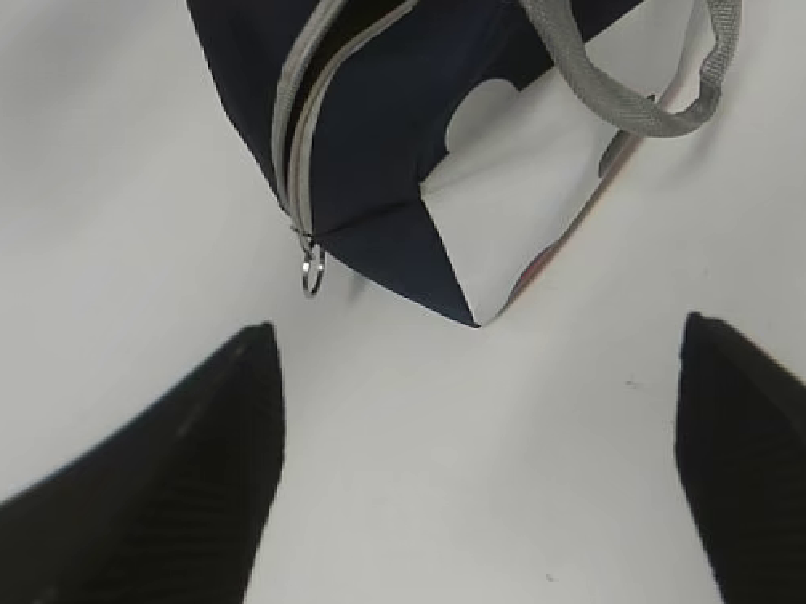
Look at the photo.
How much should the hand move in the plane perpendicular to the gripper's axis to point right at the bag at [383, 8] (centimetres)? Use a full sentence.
Pointing the fingers straight at the bag at [383, 8] calls for a shift of 2.7 cm to the left and 2.9 cm up.
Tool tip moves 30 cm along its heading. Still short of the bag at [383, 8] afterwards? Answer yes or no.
no
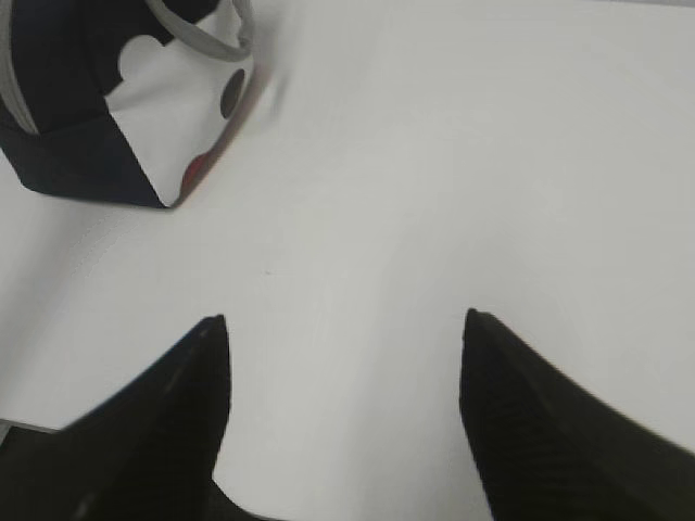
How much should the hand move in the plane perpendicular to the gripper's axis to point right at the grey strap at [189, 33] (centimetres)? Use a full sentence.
Pointing the fingers straight at the grey strap at [189, 33] calls for a shift of 11.0 cm to the left and 4.8 cm up.
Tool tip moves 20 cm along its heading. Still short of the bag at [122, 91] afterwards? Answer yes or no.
yes
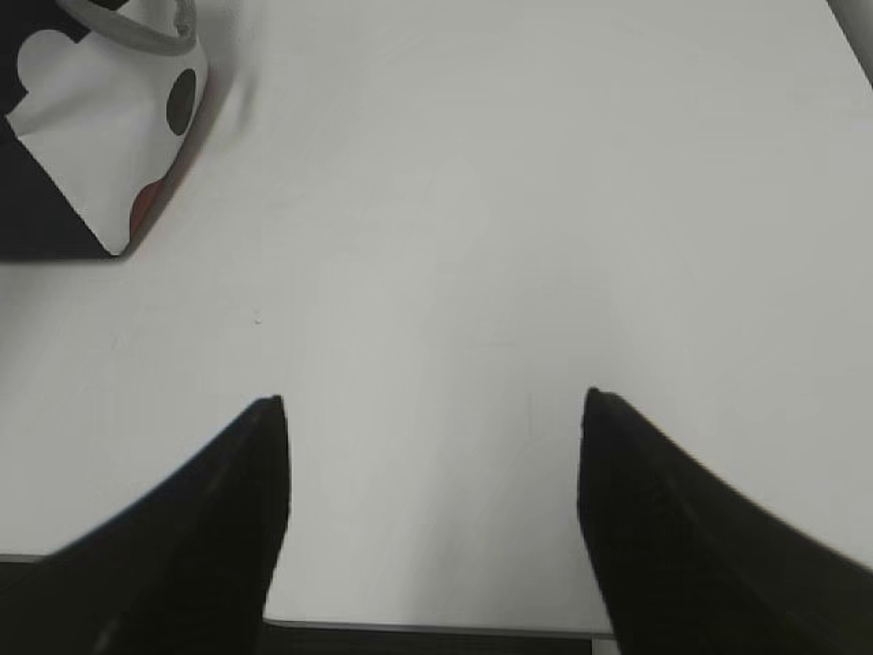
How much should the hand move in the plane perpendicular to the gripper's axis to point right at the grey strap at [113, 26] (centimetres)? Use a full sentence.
Pointing the fingers straight at the grey strap at [113, 26] calls for a shift of 18.0 cm to the left and 5.7 cm up.
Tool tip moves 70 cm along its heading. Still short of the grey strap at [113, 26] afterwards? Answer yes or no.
no
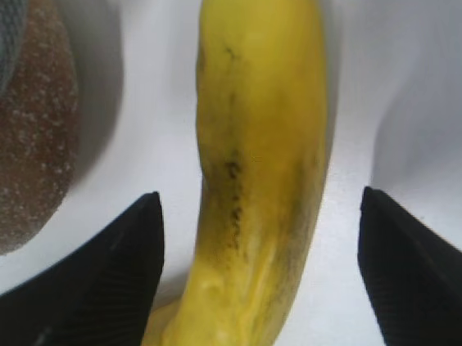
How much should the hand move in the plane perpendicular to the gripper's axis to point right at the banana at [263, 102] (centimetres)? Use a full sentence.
Pointing the fingers straight at the banana at [263, 102] calls for a shift of 0.1 cm to the right and 3.8 cm up.
